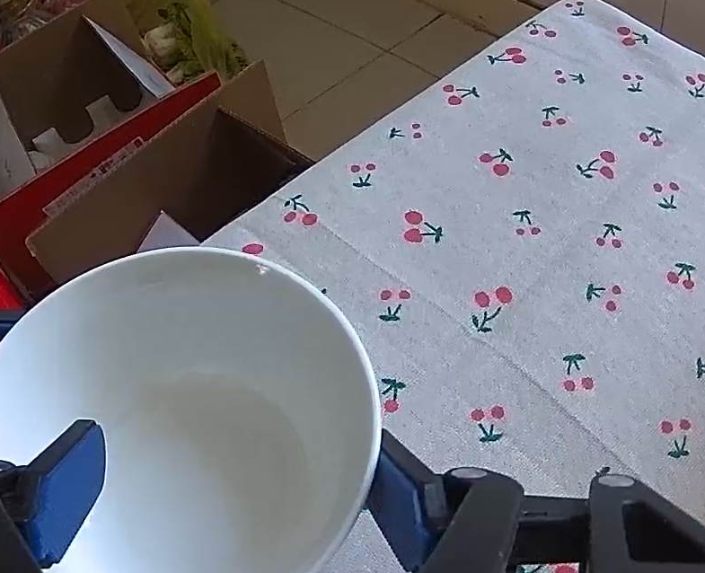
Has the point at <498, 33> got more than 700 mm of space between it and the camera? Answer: Yes
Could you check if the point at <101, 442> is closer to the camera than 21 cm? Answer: Yes
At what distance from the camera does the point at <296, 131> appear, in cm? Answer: The point at <296, 131> lies at roughly 114.9 cm from the camera.
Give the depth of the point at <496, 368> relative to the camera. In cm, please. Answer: Along the camera's viewing axis, the point at <496, 368> is 21.1 cm out.
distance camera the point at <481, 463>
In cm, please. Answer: The camera sees the point at <481, 463> at a depth of 19.5 cm.
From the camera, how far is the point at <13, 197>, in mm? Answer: The depth of the point at <13, 197> is 600 mm.
